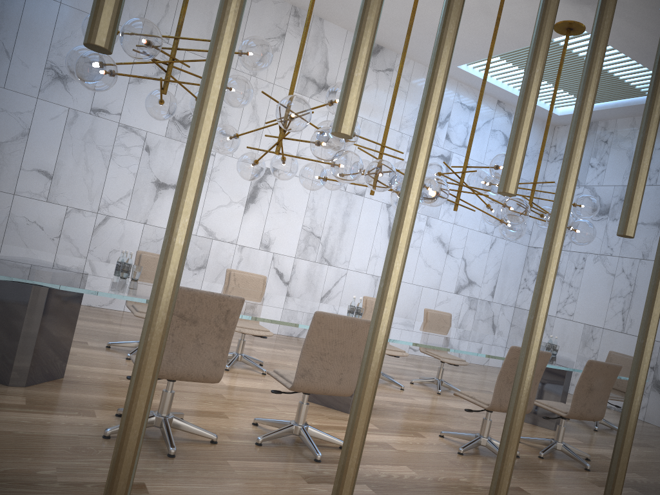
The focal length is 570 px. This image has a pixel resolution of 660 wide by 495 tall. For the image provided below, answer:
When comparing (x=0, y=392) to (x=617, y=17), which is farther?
(x=617, y=17)

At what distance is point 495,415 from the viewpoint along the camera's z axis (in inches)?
264

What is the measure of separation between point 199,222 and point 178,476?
556cm

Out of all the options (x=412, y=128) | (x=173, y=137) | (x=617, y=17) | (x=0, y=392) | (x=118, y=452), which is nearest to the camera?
(x=118, y=452)

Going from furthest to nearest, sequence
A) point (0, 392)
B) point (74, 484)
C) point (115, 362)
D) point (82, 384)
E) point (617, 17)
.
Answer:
point (617, 17) → point (115, 362) → point (82, 384) → point (0, 392) → point (74, 484)

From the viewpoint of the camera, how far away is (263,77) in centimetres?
859

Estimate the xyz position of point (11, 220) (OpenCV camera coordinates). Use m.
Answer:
(-4.01, -0.35, 7.21)

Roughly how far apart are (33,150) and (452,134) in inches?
267

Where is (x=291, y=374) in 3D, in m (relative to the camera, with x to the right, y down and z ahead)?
(-0.29, 0.93, 4.19)

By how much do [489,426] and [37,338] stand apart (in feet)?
12.2

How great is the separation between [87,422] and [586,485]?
154 inches

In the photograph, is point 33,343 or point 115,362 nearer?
point 33,343

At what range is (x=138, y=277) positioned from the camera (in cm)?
453

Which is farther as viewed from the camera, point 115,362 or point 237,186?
point 237,186

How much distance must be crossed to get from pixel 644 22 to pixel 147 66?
638 centimetres

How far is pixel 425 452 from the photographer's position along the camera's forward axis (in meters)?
4.60

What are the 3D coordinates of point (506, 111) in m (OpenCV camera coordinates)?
(3.37, -2.59, 10.91)

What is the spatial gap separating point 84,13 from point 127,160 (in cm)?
193

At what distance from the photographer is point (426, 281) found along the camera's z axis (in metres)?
10.4

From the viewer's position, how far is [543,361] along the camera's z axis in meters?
4.87

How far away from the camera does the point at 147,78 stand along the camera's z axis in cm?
438

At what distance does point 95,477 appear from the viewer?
9.48ft

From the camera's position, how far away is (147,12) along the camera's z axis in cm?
774
